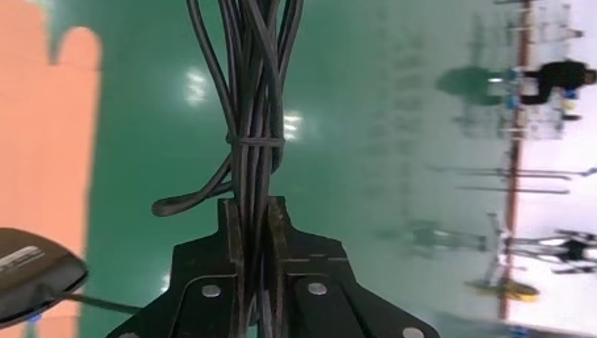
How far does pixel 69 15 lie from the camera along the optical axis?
0.57 meters

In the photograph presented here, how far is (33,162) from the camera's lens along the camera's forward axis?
51.9cm

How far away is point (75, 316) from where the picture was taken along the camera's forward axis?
580mm

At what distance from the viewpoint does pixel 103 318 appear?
2.012 feet

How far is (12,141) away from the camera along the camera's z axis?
1.635 feet

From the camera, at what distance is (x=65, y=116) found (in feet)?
1.82
